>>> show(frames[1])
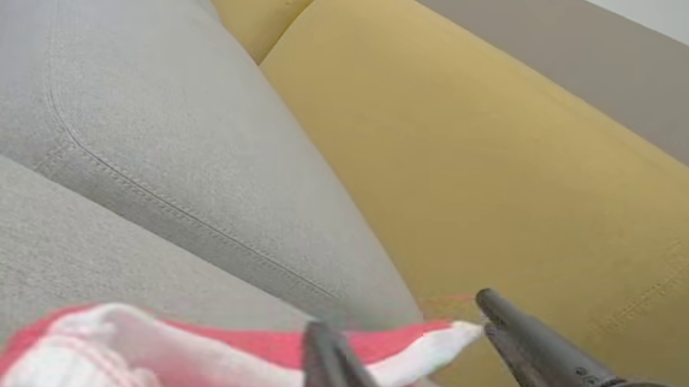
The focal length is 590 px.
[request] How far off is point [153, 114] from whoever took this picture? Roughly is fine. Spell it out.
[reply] Five hundred twenty-seven millimetres
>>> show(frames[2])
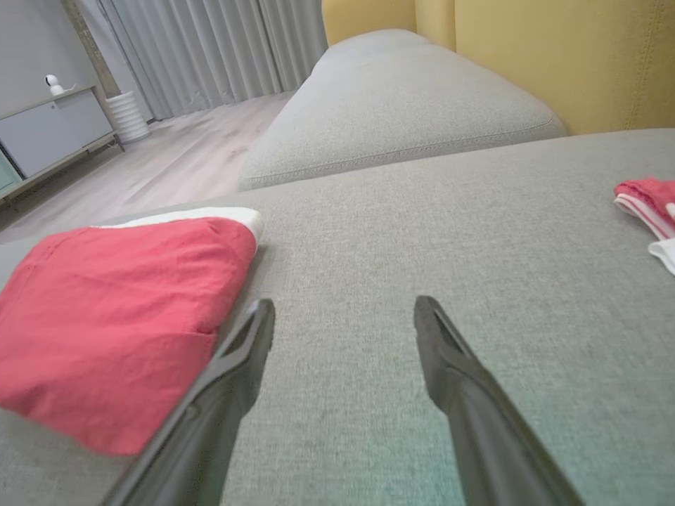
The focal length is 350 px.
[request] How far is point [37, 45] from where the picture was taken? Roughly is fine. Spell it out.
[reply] Two thousand four hundred fifty-four millimetres
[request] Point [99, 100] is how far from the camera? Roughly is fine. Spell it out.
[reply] Two thousand six hundred nine millimetres
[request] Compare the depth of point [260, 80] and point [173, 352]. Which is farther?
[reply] Point [260, 80]
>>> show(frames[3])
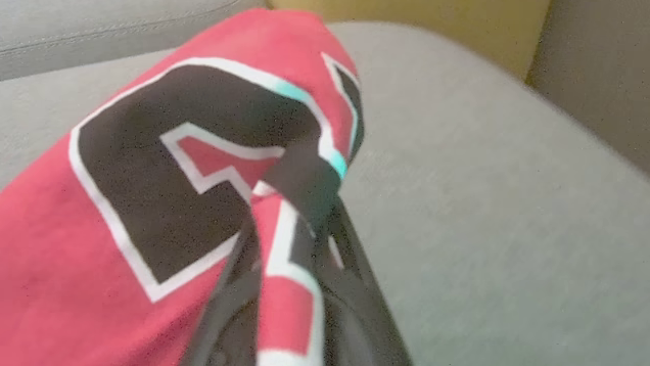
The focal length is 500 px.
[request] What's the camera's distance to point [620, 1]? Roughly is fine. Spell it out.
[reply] Five hundred forty-one millimetres
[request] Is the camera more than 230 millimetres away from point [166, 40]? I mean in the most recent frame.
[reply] Yes
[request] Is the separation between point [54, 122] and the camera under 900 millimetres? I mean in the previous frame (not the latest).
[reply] No
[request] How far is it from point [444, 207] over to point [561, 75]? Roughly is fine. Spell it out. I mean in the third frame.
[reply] Four hundred ninety-six millimetres
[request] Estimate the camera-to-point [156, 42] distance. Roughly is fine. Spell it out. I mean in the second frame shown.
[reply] Three thousand three hundred sixty-six millimetres
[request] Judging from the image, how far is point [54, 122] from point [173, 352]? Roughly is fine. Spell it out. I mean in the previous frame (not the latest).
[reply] Two thousand seven hundred ninety-seven millimetres
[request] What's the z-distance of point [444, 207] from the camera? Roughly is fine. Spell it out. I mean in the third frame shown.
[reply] Two hundred thirty-three millimetres
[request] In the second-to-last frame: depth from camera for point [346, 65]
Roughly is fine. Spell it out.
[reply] One thousand two hundred ten millimetres
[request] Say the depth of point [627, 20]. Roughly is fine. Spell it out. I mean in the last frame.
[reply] Five hundred forty-four millimetres
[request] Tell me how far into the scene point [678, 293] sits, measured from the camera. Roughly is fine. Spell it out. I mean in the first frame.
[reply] Seven hundred fourteen millimetres
